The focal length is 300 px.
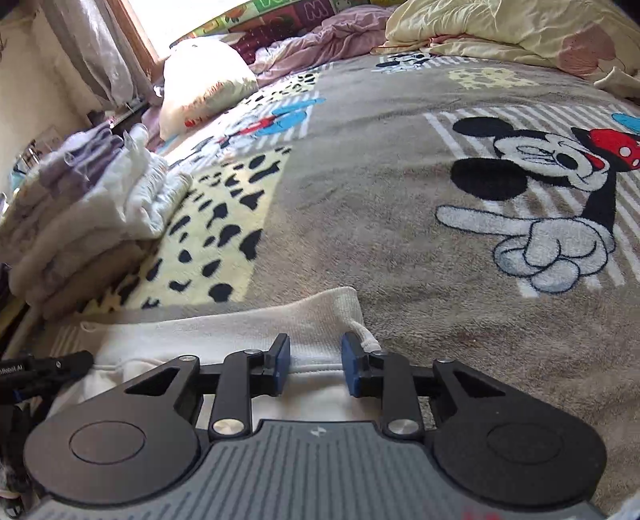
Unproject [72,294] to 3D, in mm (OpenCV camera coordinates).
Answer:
(-330, 32, 305)

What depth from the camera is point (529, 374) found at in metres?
0.109

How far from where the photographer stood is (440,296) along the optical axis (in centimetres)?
15.8

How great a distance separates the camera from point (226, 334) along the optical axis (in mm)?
171

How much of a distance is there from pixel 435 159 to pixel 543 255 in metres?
0.140

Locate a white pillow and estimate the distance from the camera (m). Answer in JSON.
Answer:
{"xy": [200, 80], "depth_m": 0.782}

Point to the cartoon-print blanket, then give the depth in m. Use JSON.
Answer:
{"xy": [400, 208], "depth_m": 0.218}

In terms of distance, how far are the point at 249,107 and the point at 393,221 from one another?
686mm

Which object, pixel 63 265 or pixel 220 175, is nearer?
pixel 63 265

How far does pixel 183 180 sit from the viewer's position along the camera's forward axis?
0.380 metres

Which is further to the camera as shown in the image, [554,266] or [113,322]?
[113,322]

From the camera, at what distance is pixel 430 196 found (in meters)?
0.215

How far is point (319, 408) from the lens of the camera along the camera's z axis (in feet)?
0.405

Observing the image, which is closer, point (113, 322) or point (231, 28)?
point (113, 322)

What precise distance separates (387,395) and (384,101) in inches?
17.34

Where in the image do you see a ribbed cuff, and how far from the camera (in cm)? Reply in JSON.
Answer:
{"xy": [344, 304], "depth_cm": 15.5}

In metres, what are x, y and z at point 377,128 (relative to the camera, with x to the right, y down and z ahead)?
(0.075, -0.173, 0.329)

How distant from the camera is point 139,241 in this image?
0.301 metres

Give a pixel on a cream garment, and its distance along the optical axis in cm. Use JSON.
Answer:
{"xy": [224, 332], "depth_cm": 17.3}

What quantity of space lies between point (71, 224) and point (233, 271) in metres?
0.213

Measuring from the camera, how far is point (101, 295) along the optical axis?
307mm
